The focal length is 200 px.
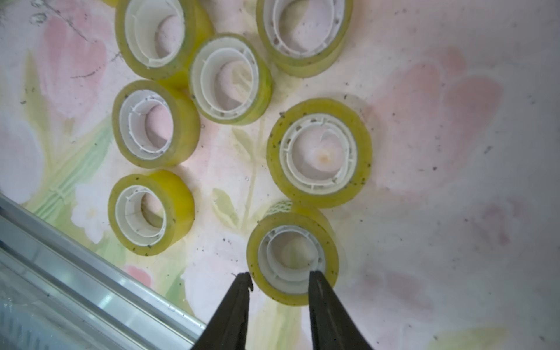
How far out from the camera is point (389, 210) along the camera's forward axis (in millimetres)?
106

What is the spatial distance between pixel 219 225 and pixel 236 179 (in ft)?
0.103

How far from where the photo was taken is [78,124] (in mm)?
140

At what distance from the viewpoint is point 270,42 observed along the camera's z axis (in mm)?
91

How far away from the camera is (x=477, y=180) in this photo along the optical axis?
0.314 feet

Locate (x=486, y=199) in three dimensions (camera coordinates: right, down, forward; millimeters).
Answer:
(103, 12, 96)

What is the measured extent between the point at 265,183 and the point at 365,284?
0.079 metres

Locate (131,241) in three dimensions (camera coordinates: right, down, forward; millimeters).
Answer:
(-89, 39, 120)

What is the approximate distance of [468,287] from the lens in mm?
103

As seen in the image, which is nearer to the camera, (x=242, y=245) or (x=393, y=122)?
(x=393, y=122)

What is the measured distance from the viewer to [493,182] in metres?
0.094

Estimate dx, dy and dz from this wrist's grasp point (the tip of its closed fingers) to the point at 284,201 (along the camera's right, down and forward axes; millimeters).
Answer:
(4, -35, 20)

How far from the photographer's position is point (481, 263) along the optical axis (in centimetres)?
10.0

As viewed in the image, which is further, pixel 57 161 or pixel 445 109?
pixel 57 161

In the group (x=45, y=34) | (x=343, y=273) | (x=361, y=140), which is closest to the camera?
(x=361, y=140)

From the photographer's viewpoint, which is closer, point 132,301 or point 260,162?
point 260,162

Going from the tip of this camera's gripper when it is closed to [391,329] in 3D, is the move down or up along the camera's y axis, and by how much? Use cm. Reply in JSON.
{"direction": "down", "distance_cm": 3.4}

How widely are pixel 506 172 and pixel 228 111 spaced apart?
13.8 cm

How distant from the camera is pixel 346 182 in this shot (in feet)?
0.302

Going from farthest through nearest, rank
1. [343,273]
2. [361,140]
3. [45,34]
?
1. [45,34]
2. [343,273]
3. [361,140]

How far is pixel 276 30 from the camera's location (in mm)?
94

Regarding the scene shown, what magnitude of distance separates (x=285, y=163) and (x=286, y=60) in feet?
0.147

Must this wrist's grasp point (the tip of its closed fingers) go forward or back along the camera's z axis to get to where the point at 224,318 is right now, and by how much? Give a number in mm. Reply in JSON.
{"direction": "back", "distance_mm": 29}

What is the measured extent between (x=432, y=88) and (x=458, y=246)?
0.076 m

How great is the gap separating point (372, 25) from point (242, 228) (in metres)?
0.125

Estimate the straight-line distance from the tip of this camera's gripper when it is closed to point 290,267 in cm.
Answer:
2.0

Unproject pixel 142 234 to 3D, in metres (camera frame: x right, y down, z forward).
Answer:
(-0.084, 0.036, 0.123)
